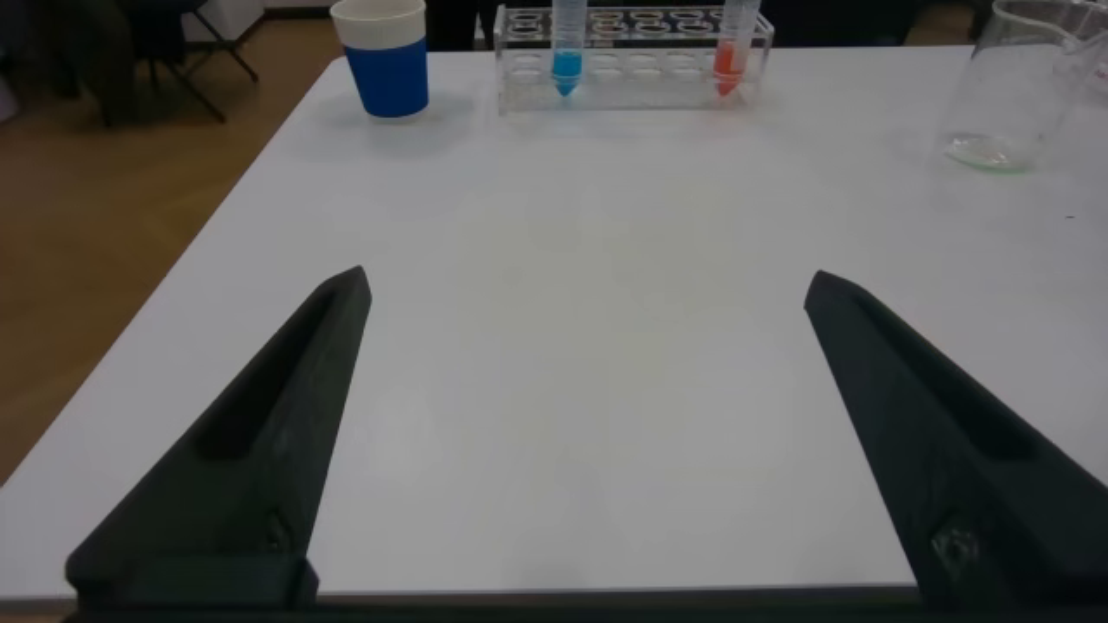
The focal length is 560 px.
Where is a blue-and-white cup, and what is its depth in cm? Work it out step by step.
Location: (378, 25)
Endpoints: (348, 60), (426, 57)
Size in the image = √((426 - 348)² + (60 - 57)²) = 78 px
Real size ≈ 6.4 cm
Distance = focal length × real size / size in the image = 560 × 6.4 / 78 = 45.9 cm
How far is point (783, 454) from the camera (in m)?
0.26
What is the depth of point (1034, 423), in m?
0.27
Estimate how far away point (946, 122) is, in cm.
44.0
